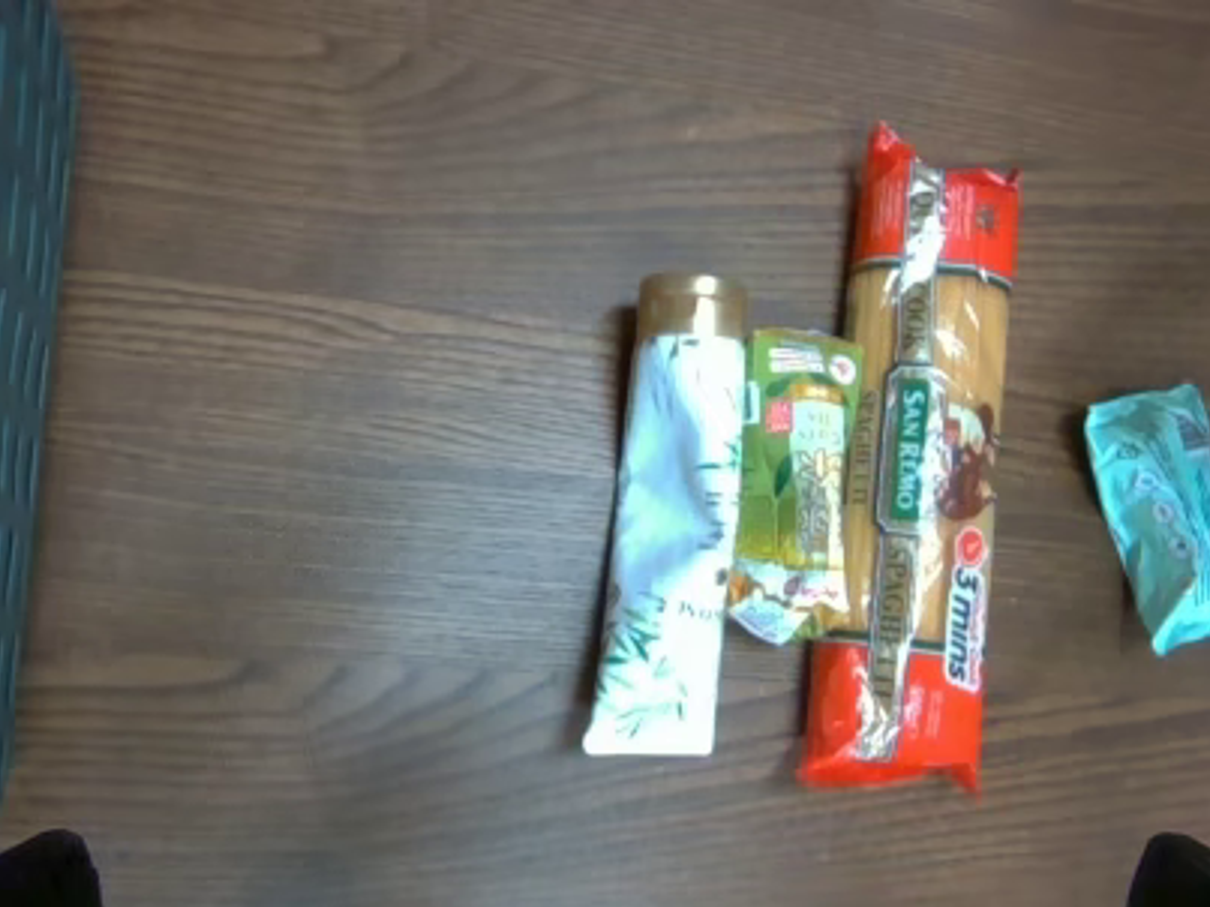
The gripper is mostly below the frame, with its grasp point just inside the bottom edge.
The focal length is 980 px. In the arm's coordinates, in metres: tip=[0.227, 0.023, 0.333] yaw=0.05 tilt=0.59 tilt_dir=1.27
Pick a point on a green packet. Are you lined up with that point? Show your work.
Green packet: pixel (788, 599)
Going straight down, the gripper lands at: (415, 690)
Error right in the image ≈ 0.157 m
Error up in the image ≈ 0.041 m
Image right, in the arm's axes = (cos(yaw), sin(yaw)) = (cos(0.05), sin(0.05)) = (0.999, 0.050)
Image up, in the arm's axes = (-sin(yaw), cos(yaw)) = (-0.050, 0.999)
Move = error right * image right + error up * image up = 0.157 * (0.999, 0.050) + 0.041 * (-0.050, 0.999) = (0.155, 0.049) m
New position = tip + move = (0.227, 0.023) + (0.155, 0.049) = (0.382, 0.072) m
Length of the move = sqrt(0.155^2 + 0.049^2) = 0.163 m
Lined up (within 0.02 m)? 0.163 >= 0.02, so no
